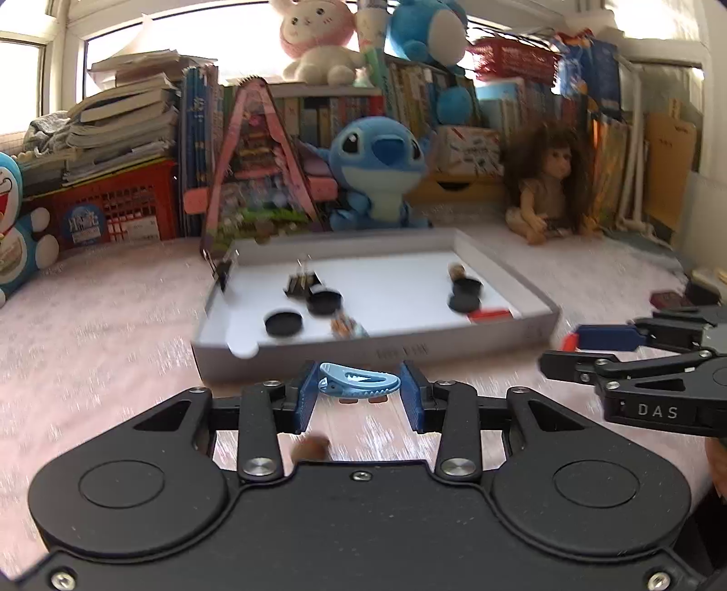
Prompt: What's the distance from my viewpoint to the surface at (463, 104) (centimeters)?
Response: ~55.9 cm

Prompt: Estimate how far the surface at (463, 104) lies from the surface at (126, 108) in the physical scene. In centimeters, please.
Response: ~59.1 cm

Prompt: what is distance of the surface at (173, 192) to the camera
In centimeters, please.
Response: ~48.4 cm

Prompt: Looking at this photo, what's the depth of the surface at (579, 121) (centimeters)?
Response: ~62.8 cm

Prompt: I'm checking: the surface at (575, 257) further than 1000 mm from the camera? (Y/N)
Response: N

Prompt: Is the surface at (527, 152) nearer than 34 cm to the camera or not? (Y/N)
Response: N

